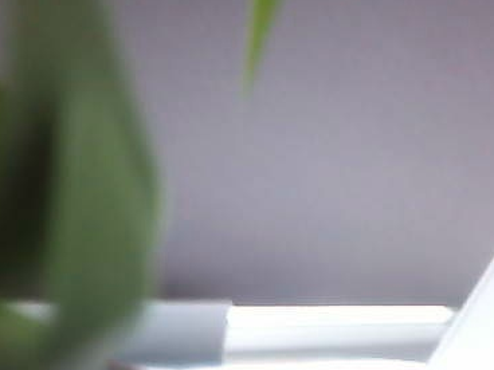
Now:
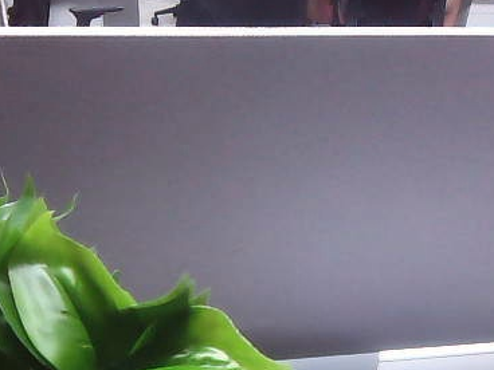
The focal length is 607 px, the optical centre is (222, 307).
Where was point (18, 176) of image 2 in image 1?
out of view
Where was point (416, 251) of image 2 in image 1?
[287, 162]
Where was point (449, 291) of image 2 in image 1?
[312, 229]
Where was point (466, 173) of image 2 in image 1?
[359, 60]
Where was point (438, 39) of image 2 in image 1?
out of view
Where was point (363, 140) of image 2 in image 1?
out of view
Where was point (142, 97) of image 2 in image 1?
out of view
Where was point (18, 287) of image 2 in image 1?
out of view
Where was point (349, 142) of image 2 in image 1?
out of view
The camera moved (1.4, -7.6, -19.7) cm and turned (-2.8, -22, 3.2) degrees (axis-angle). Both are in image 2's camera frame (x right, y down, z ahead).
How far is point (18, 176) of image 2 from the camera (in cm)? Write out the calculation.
Same point in image 1: out of view, so can't triangulate
Depth by eye ≈ 44.6 cm
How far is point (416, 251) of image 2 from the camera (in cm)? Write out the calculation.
Same point in image 1: (287, 162)
Lens distortion: small
Corrected for the turn = (287, 162) rotated by (2.8, 22, -3.2) degrees = (538, 98)
Shift in y = 98 − 251 = -153 px
Pixels from centre = 98 − 307 = -209 px
Depth = (focal length × move down − pixels from centre × move ahead) ÷ shift = (607 × (-7.6) − (-209) × (-19.7)) ÷ (-153) = (-4613.2 − 4117.3) ÷ (-153) = -8730.5 ÷ (-153) = 57.1 cm
